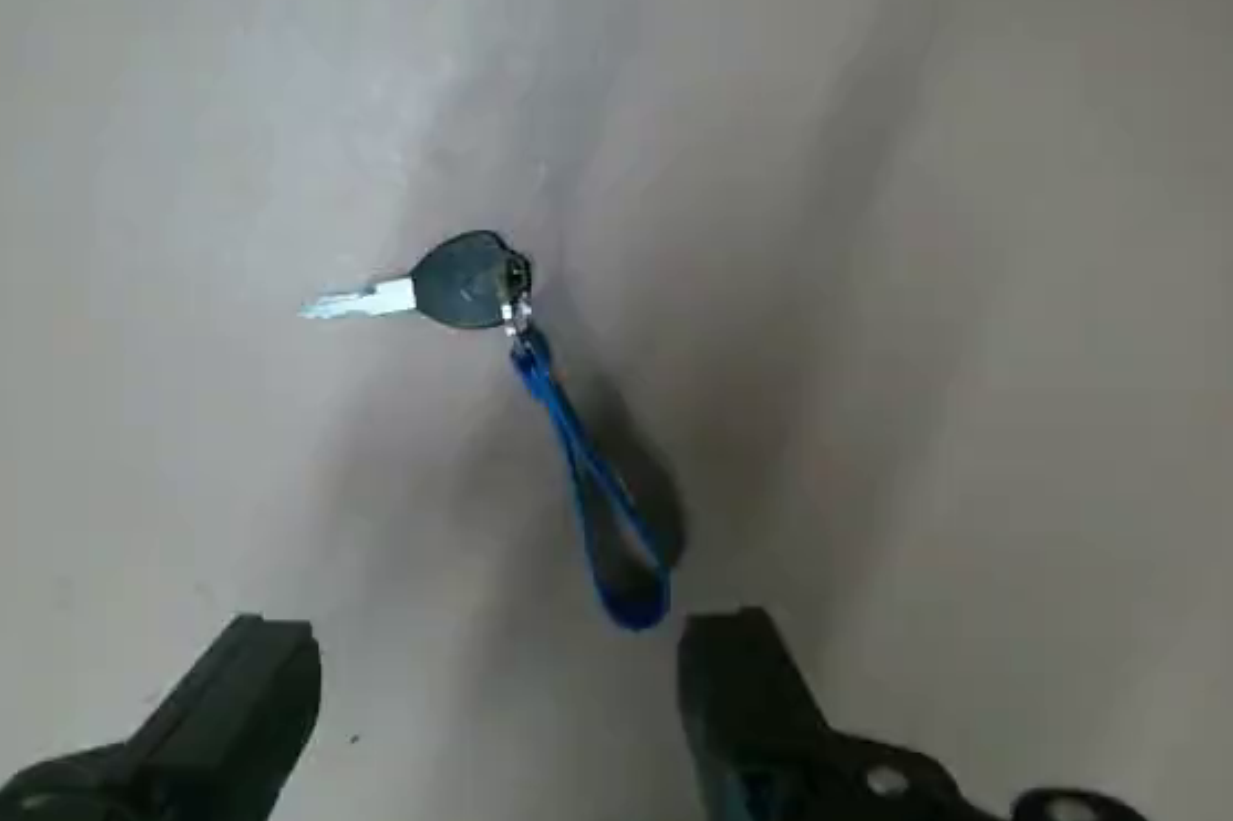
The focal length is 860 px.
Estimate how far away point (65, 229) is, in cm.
24.1
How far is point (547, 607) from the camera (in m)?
0.269
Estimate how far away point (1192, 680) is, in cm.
28.7
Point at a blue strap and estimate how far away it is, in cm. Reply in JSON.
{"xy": [634, 607], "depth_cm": 26.9}
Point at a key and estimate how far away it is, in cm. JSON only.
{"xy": [468, 277], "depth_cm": 24.6}
